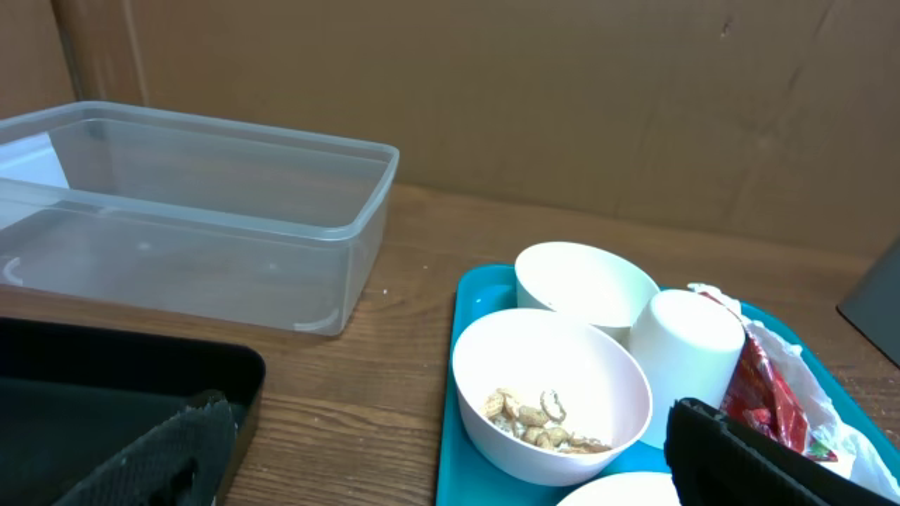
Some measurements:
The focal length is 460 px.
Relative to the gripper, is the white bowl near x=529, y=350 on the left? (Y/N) N
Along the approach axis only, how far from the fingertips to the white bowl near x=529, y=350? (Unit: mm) 183
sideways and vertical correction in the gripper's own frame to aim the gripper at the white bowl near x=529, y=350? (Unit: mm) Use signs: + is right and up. (54, -125)
